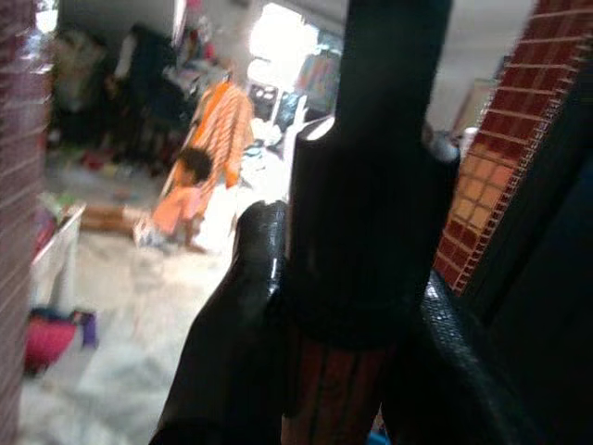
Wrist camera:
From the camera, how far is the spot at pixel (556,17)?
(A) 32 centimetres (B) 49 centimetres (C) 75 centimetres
C
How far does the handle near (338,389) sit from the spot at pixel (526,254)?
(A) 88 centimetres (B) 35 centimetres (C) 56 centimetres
A
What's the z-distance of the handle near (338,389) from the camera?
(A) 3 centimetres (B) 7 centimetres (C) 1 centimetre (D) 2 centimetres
B
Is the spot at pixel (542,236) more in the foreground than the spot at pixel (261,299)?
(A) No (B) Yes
A
